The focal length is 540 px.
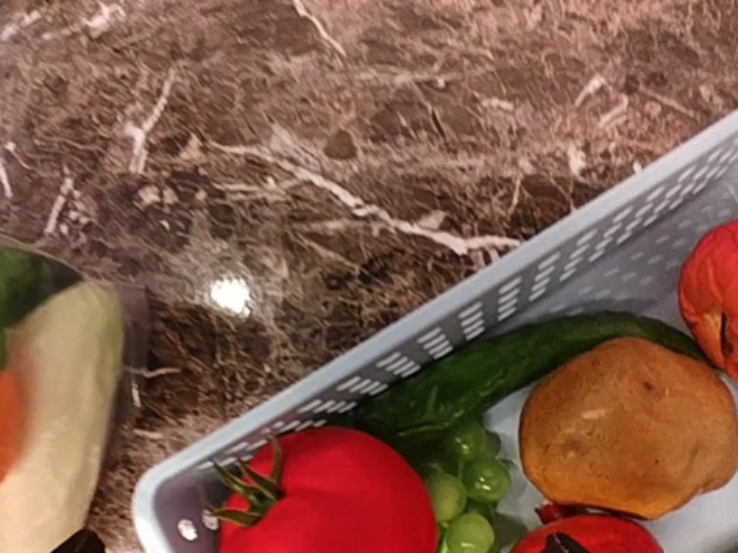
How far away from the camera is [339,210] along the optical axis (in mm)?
253

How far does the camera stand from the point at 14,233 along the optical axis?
295mm

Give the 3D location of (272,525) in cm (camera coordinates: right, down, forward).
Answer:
(-2.8, 7.3, 14.4)

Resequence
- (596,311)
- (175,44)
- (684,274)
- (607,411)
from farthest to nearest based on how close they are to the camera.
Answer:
1. (175,44)
2. (596,311)
3. (684,274)
4. (607,411)

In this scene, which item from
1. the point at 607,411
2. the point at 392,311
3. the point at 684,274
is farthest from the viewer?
the point at 392,311

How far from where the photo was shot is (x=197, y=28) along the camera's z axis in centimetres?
29.5

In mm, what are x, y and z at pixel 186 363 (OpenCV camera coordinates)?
(-91, 43, 253)

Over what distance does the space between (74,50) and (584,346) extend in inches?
14.49

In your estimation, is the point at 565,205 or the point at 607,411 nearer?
the point at 607,411

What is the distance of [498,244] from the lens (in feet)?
0.77

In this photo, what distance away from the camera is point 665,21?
9.48 inches

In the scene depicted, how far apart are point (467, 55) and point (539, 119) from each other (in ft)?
0.17

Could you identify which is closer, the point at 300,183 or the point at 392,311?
the point at 392,311

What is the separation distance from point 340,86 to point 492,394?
0.558ft

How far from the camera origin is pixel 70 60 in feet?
1.04

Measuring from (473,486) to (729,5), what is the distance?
0.965 feet

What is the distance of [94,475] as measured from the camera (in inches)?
8.26

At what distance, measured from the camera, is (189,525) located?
0.546 ft

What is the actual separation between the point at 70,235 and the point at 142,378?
103 millimetres

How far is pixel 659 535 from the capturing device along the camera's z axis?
191mm

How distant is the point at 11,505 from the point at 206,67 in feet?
0.84

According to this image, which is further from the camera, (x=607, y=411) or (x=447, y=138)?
(x=447, y=138)

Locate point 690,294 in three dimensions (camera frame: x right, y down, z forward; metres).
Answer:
(0.129, 0.006, 0.189)
